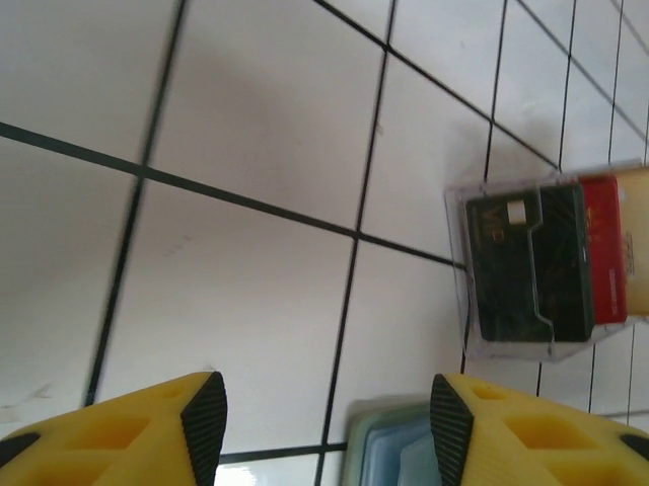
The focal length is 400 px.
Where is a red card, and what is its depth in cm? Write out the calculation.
Position in the image: (605, 252)
Edges: (599, 177), (613, 322)
Apparent span = √((613 - 599)² + (322 - 177)²) = 146 px
Physical span ≈ 8.8 cm
Depth = focal length × physical span / apparent span = 400 × 8.8 / 146 = 24.1 cm
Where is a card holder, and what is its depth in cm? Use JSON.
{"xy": [507, 268], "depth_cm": 22.6}
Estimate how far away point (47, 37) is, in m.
0.121
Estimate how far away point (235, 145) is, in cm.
15.8
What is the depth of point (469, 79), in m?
0.250
